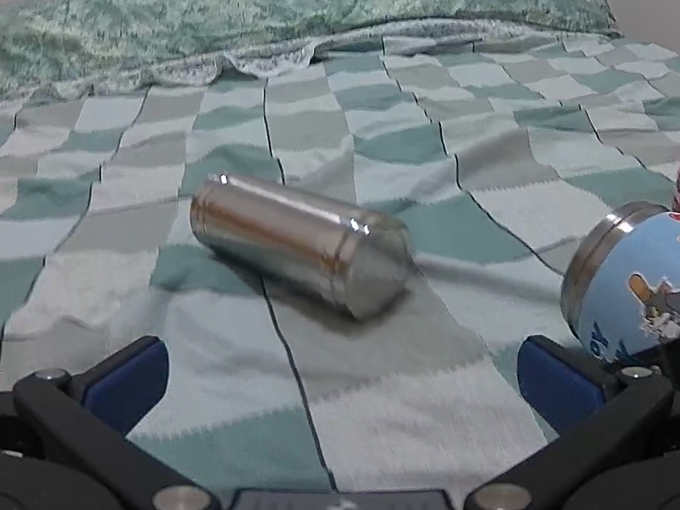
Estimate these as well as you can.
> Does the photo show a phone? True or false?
False.
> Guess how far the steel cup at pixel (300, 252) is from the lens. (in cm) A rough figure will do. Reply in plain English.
That's 32 cm.
